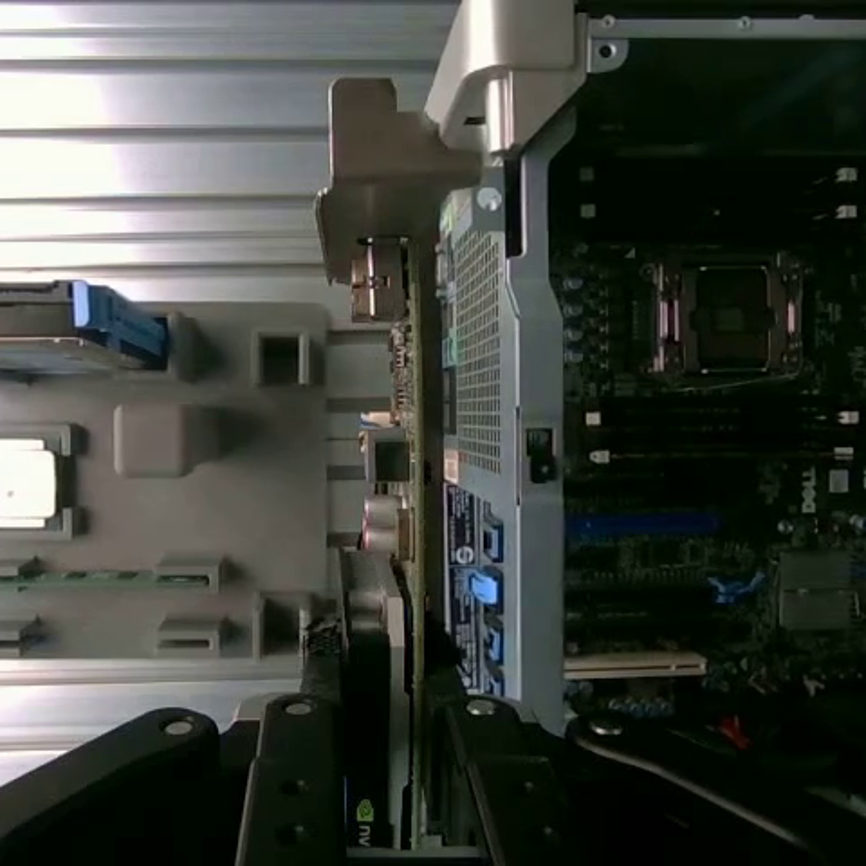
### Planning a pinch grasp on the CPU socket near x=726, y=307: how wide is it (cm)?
8.6 centimetres

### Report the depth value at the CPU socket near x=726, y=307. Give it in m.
0.403 metres

